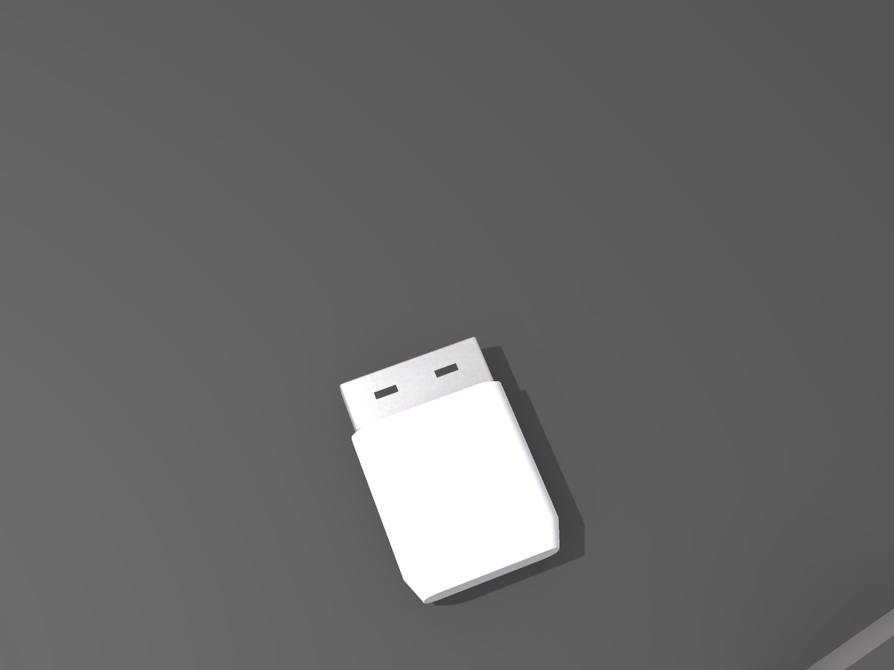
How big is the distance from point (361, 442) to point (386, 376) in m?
0.02

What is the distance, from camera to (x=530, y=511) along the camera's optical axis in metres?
0.24

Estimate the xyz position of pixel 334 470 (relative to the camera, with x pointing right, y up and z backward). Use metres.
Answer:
(-0.025, -0.030, -0.255)

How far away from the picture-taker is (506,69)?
29.5 centimetres

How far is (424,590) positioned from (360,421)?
3.9 cm

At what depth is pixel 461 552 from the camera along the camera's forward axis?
23.8cm

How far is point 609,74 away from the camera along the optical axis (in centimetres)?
29.5

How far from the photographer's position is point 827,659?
23.3 centimetres

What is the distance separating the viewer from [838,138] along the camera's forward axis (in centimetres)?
28.8

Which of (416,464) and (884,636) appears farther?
(416,464)

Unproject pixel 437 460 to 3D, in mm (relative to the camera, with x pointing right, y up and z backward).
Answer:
(-2, -27, -245)

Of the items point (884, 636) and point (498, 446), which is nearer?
point (884, 636)

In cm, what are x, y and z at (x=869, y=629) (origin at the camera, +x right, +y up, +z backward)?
(8.6, -6.0, -23.5)

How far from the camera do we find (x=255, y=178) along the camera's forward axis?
28.2 cm

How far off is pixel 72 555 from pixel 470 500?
3.39 inches

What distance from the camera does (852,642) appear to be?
9.13 inches

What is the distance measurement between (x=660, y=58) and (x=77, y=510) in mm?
179

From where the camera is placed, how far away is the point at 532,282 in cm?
27.3

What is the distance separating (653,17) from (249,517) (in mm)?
164

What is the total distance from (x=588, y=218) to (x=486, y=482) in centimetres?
7.4
